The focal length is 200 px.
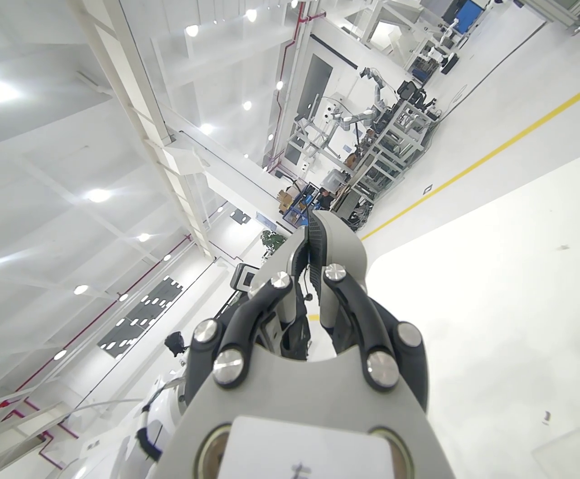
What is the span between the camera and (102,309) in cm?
503.5

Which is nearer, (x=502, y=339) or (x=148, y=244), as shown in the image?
(x=502, y=339)

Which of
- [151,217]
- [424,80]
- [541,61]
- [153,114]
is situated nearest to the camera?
[541,61]

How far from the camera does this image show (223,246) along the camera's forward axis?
6.275 metres

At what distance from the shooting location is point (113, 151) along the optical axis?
10.466ft

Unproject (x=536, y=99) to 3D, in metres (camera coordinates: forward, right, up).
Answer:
(1.754, 2.000, 1.090)

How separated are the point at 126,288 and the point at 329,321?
288.86 inches

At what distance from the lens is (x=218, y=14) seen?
2.943 meters

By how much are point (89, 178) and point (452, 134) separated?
18.161ft

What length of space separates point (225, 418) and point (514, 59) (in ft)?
14.181

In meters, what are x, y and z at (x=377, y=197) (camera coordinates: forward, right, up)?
(4.225, 1.470, 0.566)

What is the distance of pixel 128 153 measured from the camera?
339.3 centimetres

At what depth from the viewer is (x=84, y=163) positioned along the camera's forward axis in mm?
2962

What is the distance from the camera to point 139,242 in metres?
4.813

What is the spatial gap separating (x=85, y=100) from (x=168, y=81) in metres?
1.010

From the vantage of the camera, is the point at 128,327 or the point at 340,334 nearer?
the point at 340,334

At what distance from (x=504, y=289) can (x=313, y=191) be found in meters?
4.195

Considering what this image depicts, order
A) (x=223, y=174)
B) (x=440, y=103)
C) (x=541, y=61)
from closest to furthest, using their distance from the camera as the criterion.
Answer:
(x=541, y=61), (x=223, y=174), (x=440, y=103)

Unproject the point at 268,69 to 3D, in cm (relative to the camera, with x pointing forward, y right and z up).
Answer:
(452.7, -87.5, 346.6)

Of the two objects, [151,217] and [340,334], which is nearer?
[340,334]

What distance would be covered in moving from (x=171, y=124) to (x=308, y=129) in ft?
8.087

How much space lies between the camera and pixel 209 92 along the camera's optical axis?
3658 mm

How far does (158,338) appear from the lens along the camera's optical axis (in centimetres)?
523.9
